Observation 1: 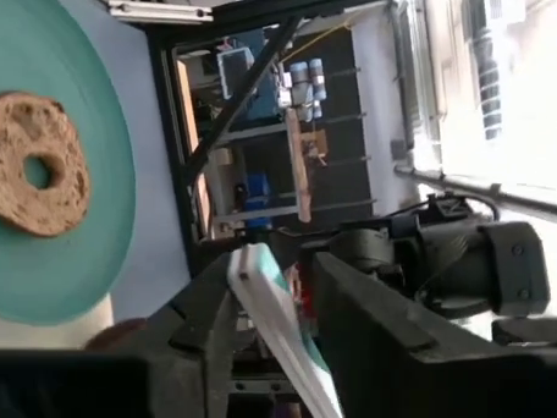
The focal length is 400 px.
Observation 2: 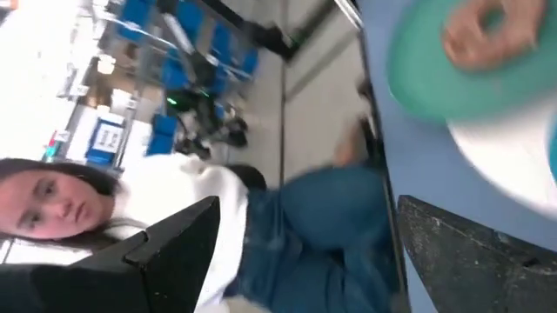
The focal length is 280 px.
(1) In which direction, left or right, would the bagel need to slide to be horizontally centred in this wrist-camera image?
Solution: left
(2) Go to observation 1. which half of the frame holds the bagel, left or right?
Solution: left
